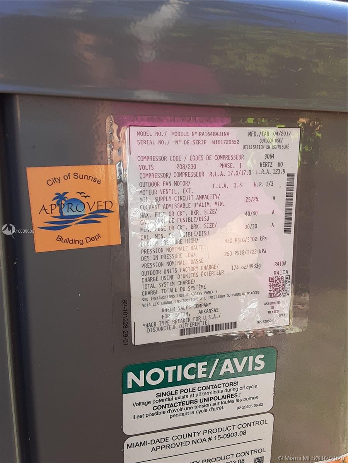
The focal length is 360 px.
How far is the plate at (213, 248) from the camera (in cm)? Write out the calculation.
Endpoints: (210, 127), (210, 336)
Real size ≈ 12.2 cm
Apparent size = 336 - 127 = 209 px
Distance from the camera = focal length * real size / apparent size = 360 * 12.2 / 209 = 21.0 cm
